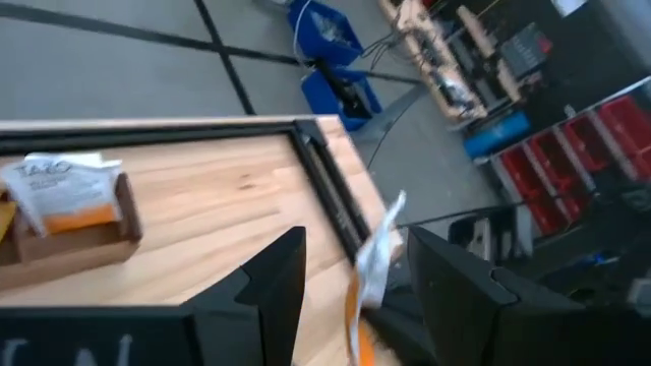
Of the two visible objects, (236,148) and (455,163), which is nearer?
(236,148)

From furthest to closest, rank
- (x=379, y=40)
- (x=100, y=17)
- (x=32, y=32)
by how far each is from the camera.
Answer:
(x=379, y=40) → (x=100, y=17) → (x=32, y=32)

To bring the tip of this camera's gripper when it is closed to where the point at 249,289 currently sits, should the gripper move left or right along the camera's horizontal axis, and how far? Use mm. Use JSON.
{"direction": "left", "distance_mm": 26}

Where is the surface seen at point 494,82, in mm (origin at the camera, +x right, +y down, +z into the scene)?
(2005, -1242, 3934)

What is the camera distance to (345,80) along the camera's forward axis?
2.40 meters

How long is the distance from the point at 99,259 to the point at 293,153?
355mm

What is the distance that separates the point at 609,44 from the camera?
345.8cm

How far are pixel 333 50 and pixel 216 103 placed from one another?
1.18 m

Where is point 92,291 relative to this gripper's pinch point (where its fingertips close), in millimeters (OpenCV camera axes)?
(-237, 82, 204)

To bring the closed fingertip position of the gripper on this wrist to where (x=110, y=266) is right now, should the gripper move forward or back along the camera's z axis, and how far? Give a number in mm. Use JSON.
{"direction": "forward", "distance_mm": 222}

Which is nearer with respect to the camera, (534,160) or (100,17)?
(100,17)

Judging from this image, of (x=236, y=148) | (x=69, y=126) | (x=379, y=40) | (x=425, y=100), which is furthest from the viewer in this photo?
(x=425, y=100)

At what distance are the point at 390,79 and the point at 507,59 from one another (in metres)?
1.67

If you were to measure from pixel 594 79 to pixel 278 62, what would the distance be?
3.53 metres

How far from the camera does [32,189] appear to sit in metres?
0.26

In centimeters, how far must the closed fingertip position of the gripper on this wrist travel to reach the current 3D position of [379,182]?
231.4

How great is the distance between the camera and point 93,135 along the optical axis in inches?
14.32

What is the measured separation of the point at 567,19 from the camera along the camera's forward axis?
142.54 inches

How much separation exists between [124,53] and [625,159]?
14.942ft

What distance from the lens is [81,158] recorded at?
279mm

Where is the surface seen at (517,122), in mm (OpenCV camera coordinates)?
(2247, -755, 3885)

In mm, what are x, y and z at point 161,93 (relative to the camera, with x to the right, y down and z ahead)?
(-743, -414, 1456)

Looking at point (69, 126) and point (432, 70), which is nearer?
point (69, 126)

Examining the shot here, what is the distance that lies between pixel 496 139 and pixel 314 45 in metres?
2.77

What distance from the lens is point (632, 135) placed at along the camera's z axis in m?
3.43

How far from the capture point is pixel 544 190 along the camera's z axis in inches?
152.93

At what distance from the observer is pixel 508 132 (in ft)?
12.96
